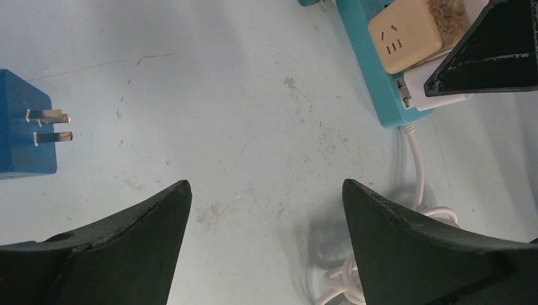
Question: If the gripper's fingertips are the origin and the axes are the camera's (x right, y down, z forward), what are the blue power strip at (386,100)'s coordinates in inches?
Answer: (4.9, -2.9, 5.4)

Question: The plug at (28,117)'s position minus the fingertip position, in camera axes x right, y down, z forward, units of inches: what is it?
Answer: (-5.9, -1.6, 0.8)

